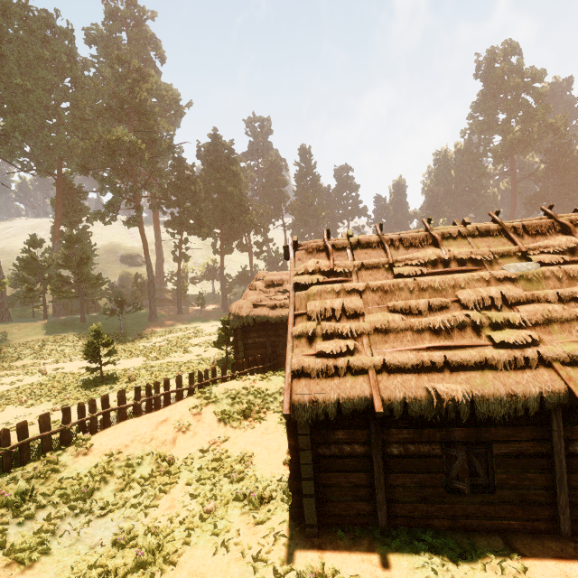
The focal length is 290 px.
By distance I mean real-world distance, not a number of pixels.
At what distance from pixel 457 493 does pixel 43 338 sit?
38152mm

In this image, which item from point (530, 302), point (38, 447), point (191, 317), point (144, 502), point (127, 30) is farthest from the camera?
point (127, 30)

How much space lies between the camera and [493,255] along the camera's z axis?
9.28 meters

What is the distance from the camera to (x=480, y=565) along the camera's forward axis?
5.96 meters

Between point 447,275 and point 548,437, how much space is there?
4.63m

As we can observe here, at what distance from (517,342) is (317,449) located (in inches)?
220

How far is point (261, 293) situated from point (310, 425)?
12.6m

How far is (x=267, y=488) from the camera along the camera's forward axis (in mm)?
8883

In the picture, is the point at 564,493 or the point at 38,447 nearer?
the point at 564,493

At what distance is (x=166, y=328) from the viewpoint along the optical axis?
3722 cm

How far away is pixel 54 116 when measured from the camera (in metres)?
45.5

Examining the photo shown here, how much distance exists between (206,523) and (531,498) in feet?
26.2

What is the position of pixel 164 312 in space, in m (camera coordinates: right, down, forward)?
(-19.38, 3.59, 45.09)

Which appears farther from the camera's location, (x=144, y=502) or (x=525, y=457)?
(x=144, y=502)

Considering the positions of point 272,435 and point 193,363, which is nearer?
point 272,435

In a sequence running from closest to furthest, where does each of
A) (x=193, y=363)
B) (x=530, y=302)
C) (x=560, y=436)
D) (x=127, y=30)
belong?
(x=560, y=436) < (x=530, y=302) < (x=193, y=363) < (x=127, y=30)

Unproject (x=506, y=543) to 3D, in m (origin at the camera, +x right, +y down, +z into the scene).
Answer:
(4.85, 5.67, 6.45)

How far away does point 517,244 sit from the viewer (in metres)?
9.22

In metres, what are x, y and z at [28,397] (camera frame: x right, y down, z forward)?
(-14.30, 5.97, 15.86)

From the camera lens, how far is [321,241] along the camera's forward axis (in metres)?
10.9

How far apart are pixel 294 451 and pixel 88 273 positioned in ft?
119

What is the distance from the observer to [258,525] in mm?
7508

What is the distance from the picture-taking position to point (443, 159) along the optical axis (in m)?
79.4
